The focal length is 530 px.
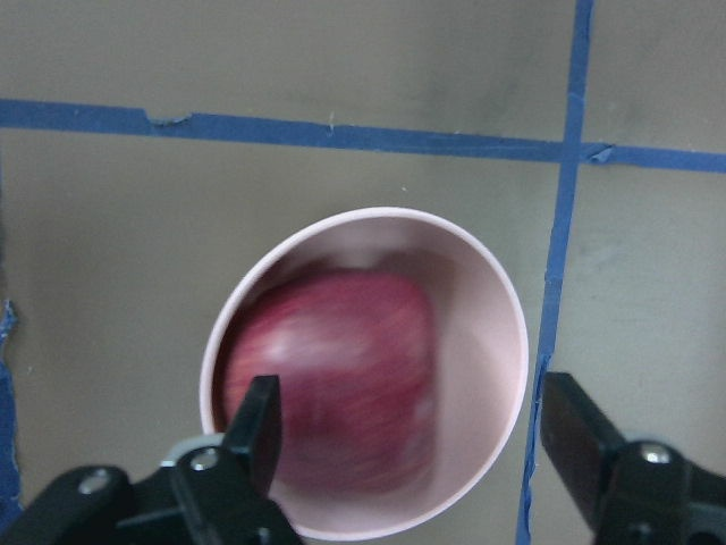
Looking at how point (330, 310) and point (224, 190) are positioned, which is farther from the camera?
point (224, 190)

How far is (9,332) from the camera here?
200 millimetres

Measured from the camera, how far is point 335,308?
179 millimetres

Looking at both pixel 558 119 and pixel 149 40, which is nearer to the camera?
pixel 149 40

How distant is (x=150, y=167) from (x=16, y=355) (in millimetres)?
89

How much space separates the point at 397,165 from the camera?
0.760 ft

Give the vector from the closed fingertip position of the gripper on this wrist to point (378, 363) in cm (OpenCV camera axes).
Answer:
(-0.9, -0.8, 1.7)

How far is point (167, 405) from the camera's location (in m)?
0.222

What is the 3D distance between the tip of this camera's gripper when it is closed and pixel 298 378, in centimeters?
3.7

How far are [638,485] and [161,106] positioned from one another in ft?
0.638

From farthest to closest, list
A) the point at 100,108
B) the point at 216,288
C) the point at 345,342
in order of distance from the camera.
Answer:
the point at 216,288
the point at 100,108
the point at 345,342

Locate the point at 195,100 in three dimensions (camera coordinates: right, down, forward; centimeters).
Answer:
(-6.8, -6.5, 20.4)

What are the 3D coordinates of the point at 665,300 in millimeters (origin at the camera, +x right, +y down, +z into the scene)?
(159, 16, 288)

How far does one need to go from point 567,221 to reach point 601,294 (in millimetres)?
45

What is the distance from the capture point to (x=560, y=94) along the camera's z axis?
0.248 meters

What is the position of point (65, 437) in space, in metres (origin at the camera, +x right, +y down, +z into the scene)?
(-0.124, 0.067, 0.213)

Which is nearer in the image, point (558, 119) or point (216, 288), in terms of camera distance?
point (216, 288)

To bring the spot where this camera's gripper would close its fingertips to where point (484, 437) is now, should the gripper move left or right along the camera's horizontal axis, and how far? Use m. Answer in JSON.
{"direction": "right", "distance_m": 0.033}

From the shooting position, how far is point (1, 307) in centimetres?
19.8

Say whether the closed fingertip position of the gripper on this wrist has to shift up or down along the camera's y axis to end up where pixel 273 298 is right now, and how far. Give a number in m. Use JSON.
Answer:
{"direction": "up", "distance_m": 0.029}

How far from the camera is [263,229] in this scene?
22.1 cm

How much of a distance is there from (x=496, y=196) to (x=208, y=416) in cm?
15.7

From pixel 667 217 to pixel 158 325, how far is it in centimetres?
25.5

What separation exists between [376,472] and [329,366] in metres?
0.042

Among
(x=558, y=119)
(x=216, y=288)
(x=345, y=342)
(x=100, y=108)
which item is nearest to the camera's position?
(x=345, y=342)

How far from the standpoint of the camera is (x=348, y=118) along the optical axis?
0.729 feet

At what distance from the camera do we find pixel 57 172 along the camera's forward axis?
0.642ft
